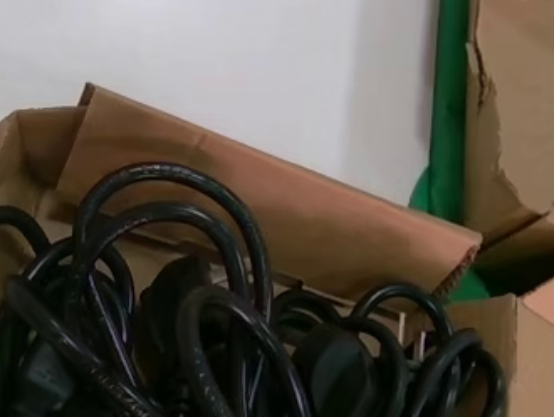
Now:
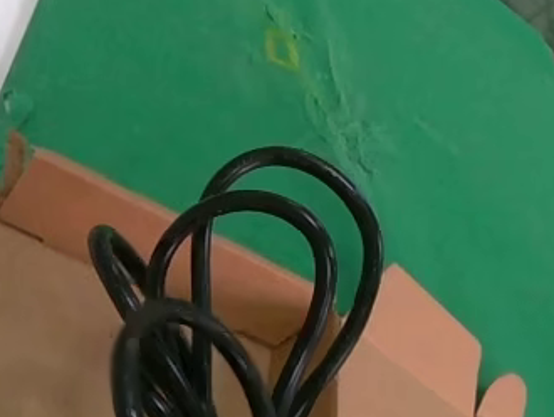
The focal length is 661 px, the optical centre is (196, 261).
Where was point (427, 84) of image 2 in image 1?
out of view
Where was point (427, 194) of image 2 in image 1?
out of view
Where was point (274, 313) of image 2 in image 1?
out of view
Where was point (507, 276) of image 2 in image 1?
out of view
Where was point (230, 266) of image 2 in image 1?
out of view
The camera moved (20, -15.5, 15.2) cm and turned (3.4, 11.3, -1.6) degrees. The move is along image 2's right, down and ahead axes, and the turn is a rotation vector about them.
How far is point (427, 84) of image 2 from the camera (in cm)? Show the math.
Same point in image 1: out of view, so can't triangulate
Estimated depth: about 59.6 cm
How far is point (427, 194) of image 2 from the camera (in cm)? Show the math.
Same point in image 1: out of view, so can't triangulate
Estimated depth: about 52.9 cm
